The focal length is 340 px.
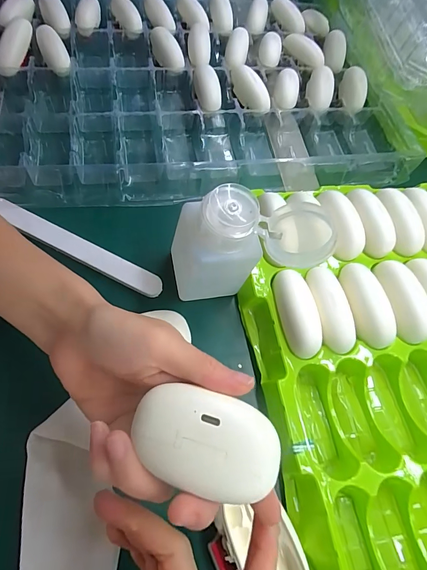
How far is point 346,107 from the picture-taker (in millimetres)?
394

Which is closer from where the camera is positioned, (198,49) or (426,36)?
(426,36)

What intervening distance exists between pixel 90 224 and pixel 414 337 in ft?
0.95

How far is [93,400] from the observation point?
0.631ft

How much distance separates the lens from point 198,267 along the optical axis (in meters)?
0.23

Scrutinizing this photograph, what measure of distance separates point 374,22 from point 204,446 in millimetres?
429

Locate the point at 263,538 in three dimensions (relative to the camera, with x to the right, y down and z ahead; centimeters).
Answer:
(2.3, 12.0, 18.2)

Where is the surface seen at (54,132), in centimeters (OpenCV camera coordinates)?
(-16.9, -16.2, 32.9)

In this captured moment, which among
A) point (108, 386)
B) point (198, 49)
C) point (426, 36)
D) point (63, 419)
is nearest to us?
point (108, 386)

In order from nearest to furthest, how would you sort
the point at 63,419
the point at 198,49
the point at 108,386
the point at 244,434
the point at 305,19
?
the point at 244,434, the point at 108,386, the point at 63,419, the point at 198,49, the point at 305,19

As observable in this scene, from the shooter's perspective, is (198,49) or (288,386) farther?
(198,49)

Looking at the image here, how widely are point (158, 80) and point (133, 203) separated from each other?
0.18 meters

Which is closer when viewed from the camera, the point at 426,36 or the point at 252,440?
the point at 252,440

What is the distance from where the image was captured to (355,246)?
1.006 ft

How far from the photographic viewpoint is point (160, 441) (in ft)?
0.53

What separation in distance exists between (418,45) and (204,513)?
0.39 metres

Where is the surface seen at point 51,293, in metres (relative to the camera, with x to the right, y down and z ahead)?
(-0.099, 0.005, 0.199)

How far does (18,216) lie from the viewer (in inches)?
11.21

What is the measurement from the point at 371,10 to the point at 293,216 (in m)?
0.29

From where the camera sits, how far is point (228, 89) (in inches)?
14.72

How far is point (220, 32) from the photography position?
15.48 inches

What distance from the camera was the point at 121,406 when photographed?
0.20 metres

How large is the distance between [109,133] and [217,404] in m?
0.30
